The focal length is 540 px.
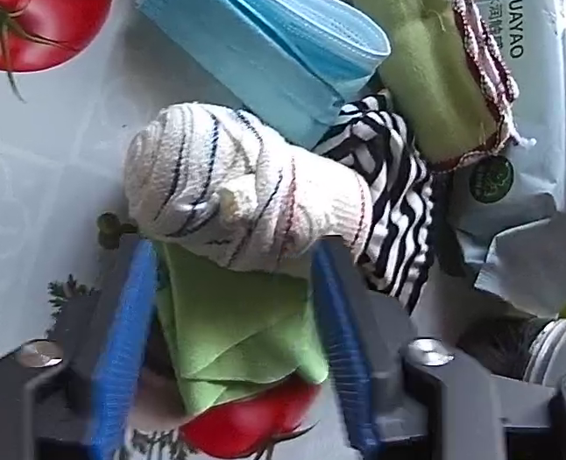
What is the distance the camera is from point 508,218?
23.6cm

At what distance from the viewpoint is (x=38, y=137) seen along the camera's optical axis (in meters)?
0.160

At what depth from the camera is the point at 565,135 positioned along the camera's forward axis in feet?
0.734

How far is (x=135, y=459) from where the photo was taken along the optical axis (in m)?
0.181

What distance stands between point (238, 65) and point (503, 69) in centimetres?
12.0

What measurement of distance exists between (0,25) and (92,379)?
0.131 metres

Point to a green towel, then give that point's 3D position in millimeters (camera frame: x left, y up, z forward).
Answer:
[425,44], at (-62, 76, 213)

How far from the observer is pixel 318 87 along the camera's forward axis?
0.187 m

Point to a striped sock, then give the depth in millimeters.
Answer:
(394, 219), 203 millimeters

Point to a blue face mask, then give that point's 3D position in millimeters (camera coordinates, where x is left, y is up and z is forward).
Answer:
(258,31), at (8, 67, 173)

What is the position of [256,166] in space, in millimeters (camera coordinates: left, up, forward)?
(8, 18, 155)

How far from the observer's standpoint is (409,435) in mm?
73

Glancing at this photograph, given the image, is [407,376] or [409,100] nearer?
[407,376]

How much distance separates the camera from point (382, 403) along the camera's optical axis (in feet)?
0.256

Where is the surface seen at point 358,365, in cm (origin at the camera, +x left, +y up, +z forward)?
(-1.2, -2.2, 8.4)

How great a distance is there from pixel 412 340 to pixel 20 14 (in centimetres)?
15.4

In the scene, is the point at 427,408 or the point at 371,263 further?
the point at 371,263

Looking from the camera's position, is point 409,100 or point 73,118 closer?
point 73,118

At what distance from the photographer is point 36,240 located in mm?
161

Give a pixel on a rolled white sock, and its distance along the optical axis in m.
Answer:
[232,184], 0.147 m

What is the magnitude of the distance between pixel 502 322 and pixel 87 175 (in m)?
0.217

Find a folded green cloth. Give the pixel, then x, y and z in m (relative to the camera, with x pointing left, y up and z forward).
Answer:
[241, 329], at (0.014, -0.035, 0.188)
